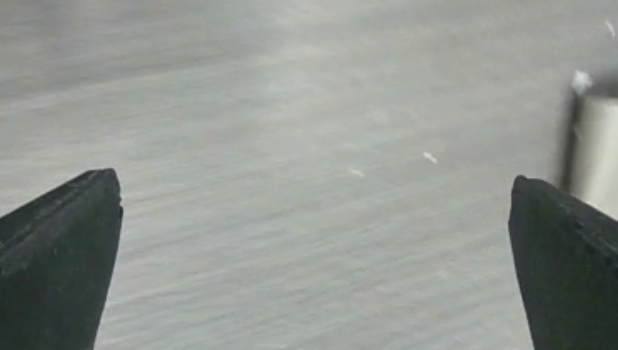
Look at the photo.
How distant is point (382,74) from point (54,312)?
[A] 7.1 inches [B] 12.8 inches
[A]

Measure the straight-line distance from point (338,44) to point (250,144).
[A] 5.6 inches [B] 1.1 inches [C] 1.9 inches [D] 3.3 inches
[C]

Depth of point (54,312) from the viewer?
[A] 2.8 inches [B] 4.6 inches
[B]

